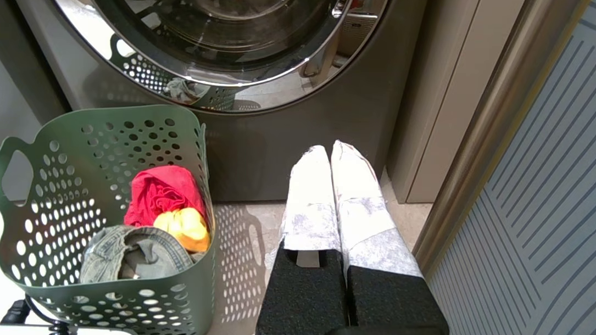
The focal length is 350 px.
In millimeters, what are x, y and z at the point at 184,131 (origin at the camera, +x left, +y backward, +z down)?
(221, -689, -71)

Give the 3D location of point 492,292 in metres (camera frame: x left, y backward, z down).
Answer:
(-0.208, -0.376, 0.134)

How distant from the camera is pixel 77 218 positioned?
64.7 centimetres

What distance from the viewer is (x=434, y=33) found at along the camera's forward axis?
2.089ft

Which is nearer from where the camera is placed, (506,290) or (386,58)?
(506,290)

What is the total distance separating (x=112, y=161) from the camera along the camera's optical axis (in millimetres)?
709

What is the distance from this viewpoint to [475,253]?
40.3 centimetres

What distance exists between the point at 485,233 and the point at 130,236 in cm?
54.1

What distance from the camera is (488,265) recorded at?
0.381 m

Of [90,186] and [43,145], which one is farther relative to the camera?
[90,186]

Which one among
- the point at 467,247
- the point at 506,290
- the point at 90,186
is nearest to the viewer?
the point at 506,290

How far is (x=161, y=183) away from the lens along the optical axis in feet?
2.372

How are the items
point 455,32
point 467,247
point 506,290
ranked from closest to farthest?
point 506,290 < point 467,247 < point 455,32

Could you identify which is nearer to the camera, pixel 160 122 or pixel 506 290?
pixel 506 290

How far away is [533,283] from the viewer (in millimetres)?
314

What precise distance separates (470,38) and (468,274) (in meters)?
0.389

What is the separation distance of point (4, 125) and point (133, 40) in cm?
36.9

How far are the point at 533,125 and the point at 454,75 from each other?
363 mm

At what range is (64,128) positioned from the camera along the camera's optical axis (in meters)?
0.633

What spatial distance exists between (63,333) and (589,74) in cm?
57.5

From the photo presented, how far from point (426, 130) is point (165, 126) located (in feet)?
1.719

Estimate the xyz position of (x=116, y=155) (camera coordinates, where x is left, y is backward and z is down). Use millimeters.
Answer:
(364, -705, -25)

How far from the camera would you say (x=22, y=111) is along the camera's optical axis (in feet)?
2.258
